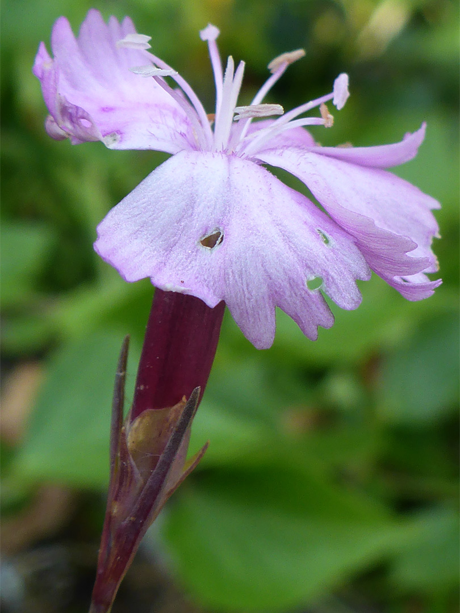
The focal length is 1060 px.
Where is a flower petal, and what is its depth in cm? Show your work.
Pixel: (232, 243)
Opposite edges: (118, 205), (367, 278)
Apparent span = sqrt((367 - 118)^2 + (278 - 205)^2) = 259 px
Real span ≈ 1.6 cm
Depth = focal length * real span / apparent span = 1060 * 1.6 / 259 = 6.5 cm
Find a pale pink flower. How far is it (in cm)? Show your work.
Pixel: (233, 188)
Opposite edges: (37, 65), (429, 295)
Apparent span = sqrt((429 - 37)^2 + (295 - 65)^2) = 454 px
Real span ≈ 3.0 cm
Depth = focal length * real span / apparent span = 1060 * 3.0 / 454 = 7.0 cm
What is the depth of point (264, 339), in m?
0.066
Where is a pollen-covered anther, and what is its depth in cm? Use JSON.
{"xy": [258, 111], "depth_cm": 7.7}
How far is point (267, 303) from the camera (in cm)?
6.6
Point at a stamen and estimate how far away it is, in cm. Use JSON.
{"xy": [266, 88], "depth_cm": 8.9}
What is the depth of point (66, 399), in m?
0.130
